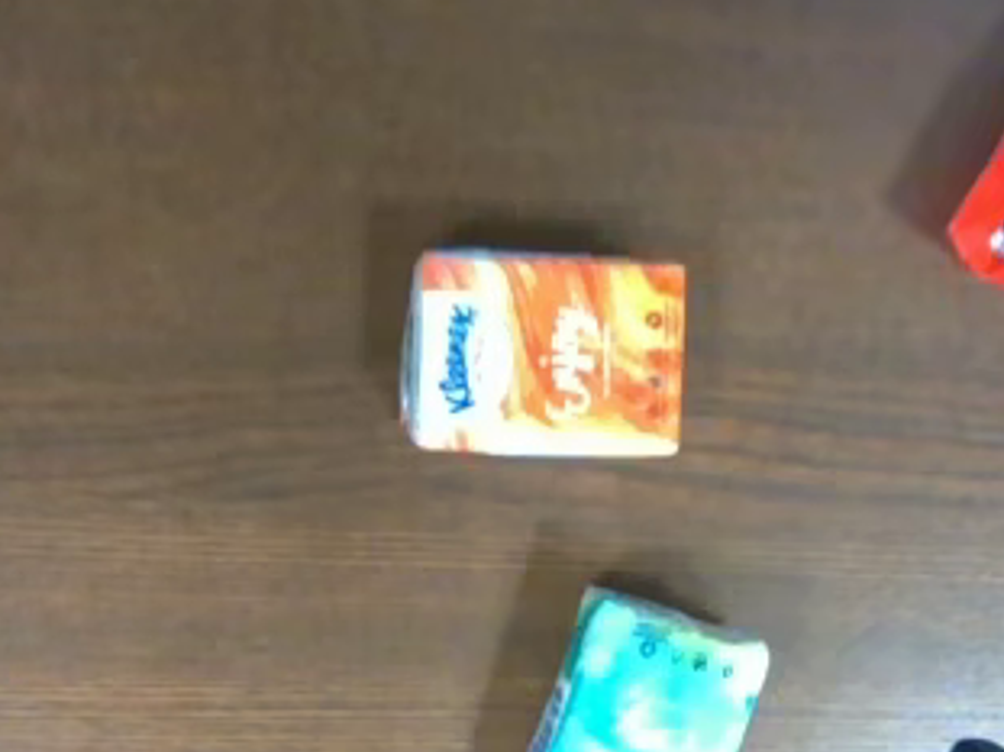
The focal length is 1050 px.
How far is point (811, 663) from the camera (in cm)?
32.8
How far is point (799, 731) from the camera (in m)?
0.328
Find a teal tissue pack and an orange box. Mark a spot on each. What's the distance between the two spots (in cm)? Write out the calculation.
Teal tissue pack: at (656, 695), depth ≈ 29.3 cm
Orange box: at (540, 353), depth ≈ 28.9 cm
Difference across the image ≈ 10.1 cm
Depth difference = 29.3 − 28.9 = 0.4 cm
Total distance = √(difference across the image² + depth difference²) = √(10.1² + 0.4²) = 10.1 cm
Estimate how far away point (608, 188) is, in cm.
31.6
